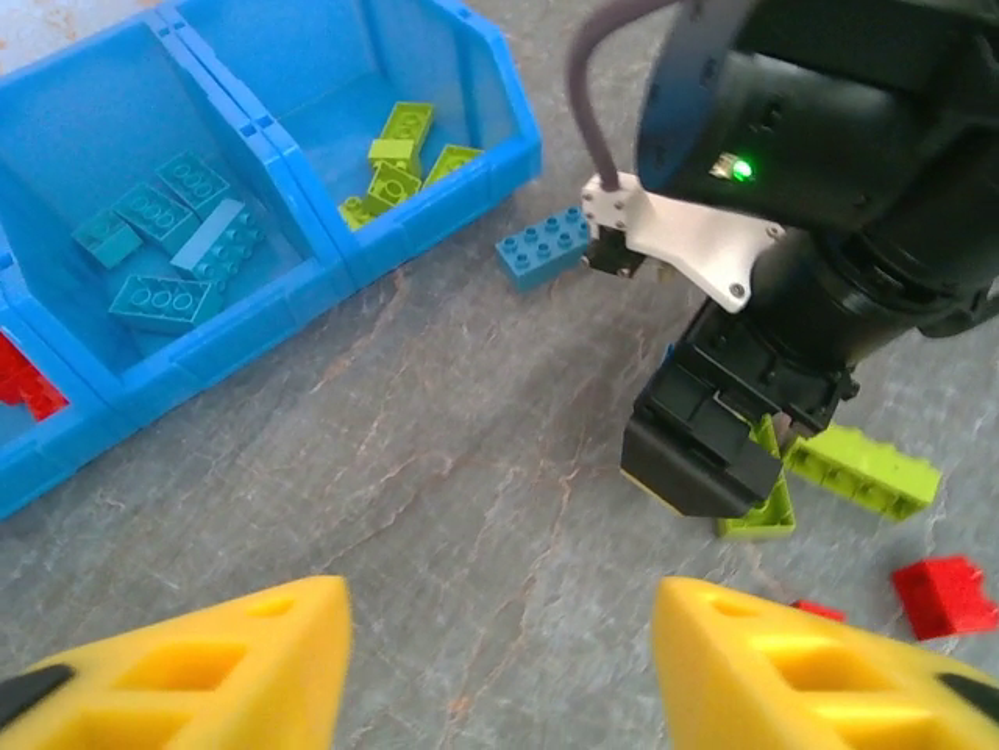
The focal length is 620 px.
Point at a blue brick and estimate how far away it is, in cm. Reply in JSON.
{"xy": [542, 250], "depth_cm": 39.8}
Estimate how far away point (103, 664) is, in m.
0.064
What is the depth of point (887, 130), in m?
0.150
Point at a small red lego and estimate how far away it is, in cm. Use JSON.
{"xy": [942, 594], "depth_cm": 26.7}
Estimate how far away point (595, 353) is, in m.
0.380
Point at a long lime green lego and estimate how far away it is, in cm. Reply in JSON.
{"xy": [890, 483], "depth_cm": 29.1}
